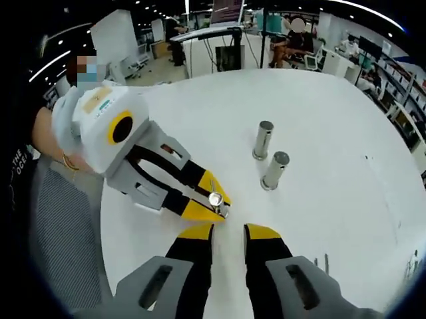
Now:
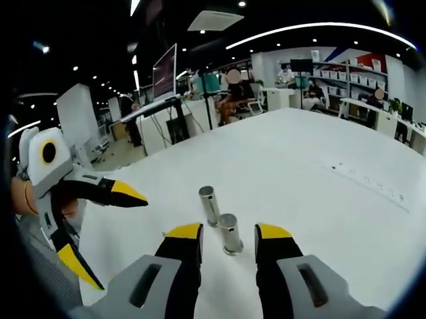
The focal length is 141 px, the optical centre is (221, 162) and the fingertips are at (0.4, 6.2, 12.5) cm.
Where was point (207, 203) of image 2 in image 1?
[262, 136]
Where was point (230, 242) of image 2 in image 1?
[272, 178]
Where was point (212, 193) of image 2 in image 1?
[271, 129]
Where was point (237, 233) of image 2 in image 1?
[281, 173]
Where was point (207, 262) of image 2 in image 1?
[238, 191]
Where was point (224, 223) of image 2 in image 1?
[278, 159]
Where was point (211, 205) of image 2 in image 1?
[265, 139]
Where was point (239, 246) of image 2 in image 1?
[275, 185]
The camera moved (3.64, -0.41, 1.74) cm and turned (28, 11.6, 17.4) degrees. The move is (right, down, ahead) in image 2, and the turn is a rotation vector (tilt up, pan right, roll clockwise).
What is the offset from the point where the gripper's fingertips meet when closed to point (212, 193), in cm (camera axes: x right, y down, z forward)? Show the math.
Match in image 1: (271, 129)
Lens distortion: too large to triangulate
Estimated depth ≈ 16.6 cm
Right of the camera ≈ -1.2 cm
Down from the camera ≈ 3.8 cm
Offset = (right, down, depth) - fingertips = (-1.2, 3.8, 16.6) - (0.4, 6.2, 12.5) = (-1.6, -2.4, 4.1) cm
If I closed now, would that point be between the fingertips? no
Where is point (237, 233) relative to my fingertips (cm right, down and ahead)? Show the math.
Match in image 1: (281, 173)
Lens distortion: too large to triangulate
Estimated depth ≈ 13.2 cm
Right of the camera ≈ 1.6 cm
Down from the camera ≈ 7.4 cm
Offset = (right, down, depth) - fingertips = (1.6, 7.4, 13.2) - (0.4, 6.2, 12.5) = (1.2, 1.2, 0.7) cm
If I closed now, would that point be between the fingertips? maybe
